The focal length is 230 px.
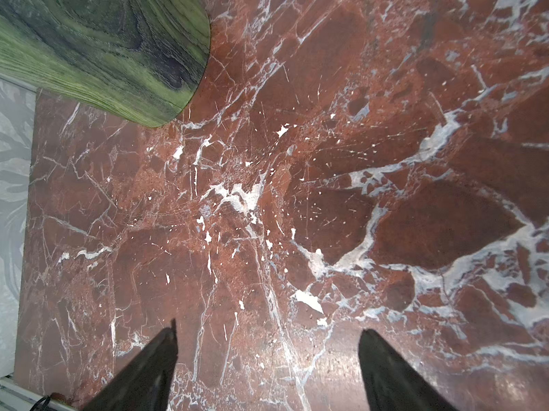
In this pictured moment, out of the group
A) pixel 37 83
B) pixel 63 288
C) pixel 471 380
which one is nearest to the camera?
pixel 471 380

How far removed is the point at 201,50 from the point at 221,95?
2.47 inches

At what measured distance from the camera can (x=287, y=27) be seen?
0.836 ft

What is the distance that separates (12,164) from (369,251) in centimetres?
89.1

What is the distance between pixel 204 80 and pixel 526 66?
0.306 metres

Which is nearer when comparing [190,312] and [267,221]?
[267,221]

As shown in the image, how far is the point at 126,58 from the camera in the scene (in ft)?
0.762

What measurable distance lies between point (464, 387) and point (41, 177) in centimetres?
80.0

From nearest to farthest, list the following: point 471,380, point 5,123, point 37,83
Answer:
point 471,380
point 37,83
point 5,123

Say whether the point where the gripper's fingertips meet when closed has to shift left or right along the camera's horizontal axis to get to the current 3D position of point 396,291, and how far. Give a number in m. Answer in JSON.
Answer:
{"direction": "right", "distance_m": 0.098}

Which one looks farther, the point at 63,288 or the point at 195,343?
the point at 63,288

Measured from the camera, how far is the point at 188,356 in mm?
265

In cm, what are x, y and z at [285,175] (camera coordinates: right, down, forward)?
(1.1, -2.8, 23.5)

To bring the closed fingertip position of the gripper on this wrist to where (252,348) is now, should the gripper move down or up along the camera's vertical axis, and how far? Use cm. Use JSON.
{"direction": "down", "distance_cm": 8.3}

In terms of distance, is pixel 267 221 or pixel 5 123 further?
pixel 5 123

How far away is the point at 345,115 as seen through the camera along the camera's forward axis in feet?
0.704

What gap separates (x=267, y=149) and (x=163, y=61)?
6.04 inches

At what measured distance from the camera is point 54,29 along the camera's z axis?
0.186 metres

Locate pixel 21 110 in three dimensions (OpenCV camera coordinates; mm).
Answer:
(-721, -254, 631)

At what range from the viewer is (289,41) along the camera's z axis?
25.2cm

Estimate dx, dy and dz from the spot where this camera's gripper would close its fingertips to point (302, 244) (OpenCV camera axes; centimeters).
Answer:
(3.1, -1.7, 12.5)

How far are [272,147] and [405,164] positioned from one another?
123mm

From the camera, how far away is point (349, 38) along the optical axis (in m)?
0.222

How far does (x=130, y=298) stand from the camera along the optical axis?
326mm

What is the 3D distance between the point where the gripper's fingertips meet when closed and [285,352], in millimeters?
143

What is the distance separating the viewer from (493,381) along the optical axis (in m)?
0.152

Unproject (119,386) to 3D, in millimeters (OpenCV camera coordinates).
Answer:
(-43, 47, 62)
